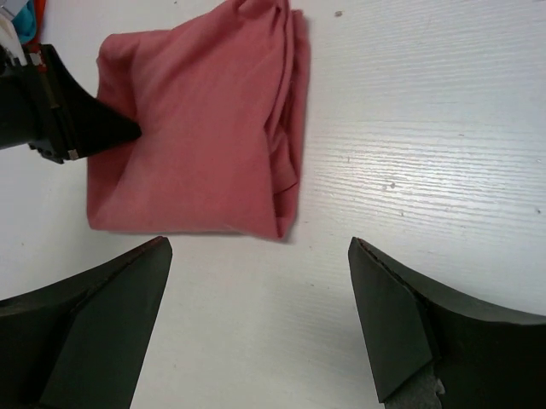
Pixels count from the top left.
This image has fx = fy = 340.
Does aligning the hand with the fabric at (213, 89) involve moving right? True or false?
False.
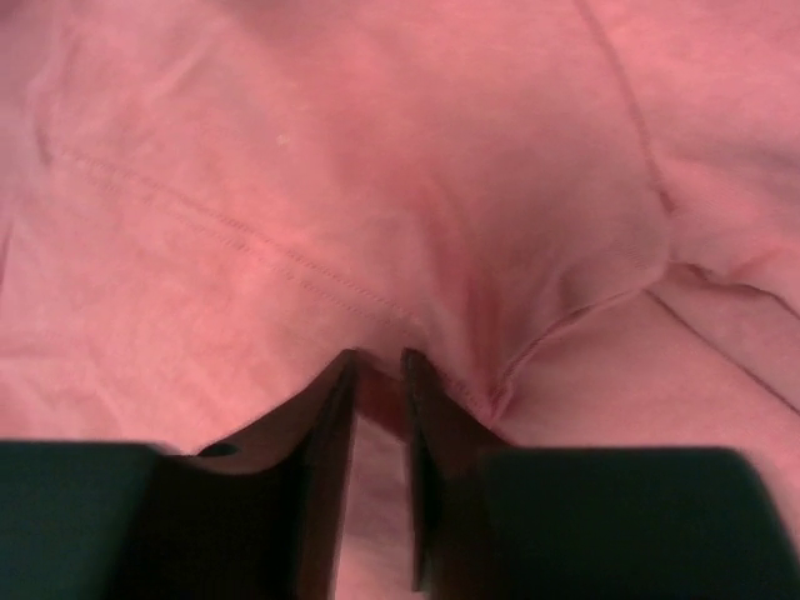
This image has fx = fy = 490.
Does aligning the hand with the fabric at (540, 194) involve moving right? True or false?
True.
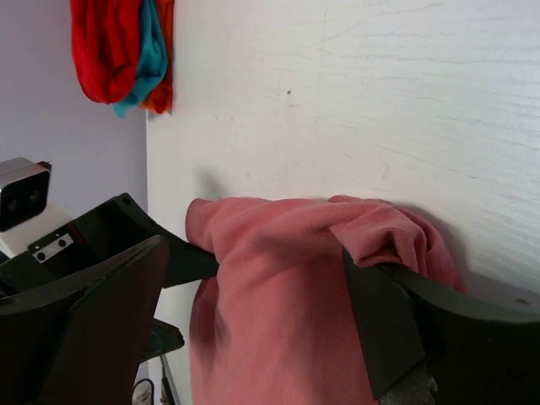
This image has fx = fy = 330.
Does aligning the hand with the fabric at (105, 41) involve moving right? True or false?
False.
